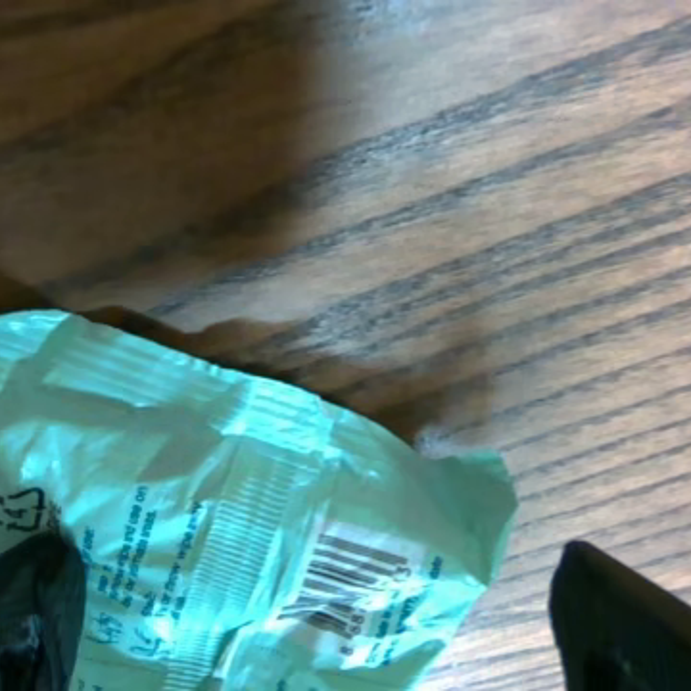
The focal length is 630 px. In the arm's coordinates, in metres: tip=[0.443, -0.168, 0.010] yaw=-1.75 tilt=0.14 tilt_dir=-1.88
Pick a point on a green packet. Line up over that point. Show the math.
Green packet: at (292, 548)
Going straight down, the gripper lands at: (303, 567)
Gap right in the image: about -0.002 m
Gap up in the image: about 0.011 m
Image right, in the arm's axes = (cos(yaw), sin(yaw)) = (cos(-1.75), sin(-1.75)) = (-0.178, -0.984)
Image up, in the arm's axes = (-sin(yaw), cos(yaw)) = (0.984, -0.178)
Move = gap right * image right + gap up * image up = -0.002 * (-0.178, -0.984) + 0.011 * (0.984, -0.178) = (0.011, 0.000) m
Goal = tip + move = (0.443, -0.168) + (0.011, 0.000) = (0.454, -0.168) m
Distance to move = sqrt(0.011^2 + 0.000^2) = 0.011 m
Lined up before the move (within 0.02 m)? 0.011 < 0.02, so yes
